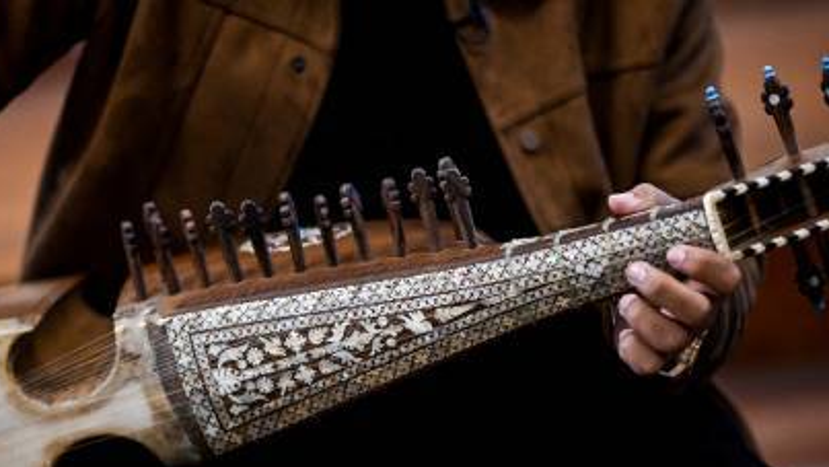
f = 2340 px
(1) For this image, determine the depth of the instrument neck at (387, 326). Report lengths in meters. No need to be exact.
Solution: 1.46 m.
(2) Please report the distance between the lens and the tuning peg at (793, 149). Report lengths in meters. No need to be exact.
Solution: 1.39 m.
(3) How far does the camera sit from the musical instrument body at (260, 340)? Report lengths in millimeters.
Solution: 1468 mm.
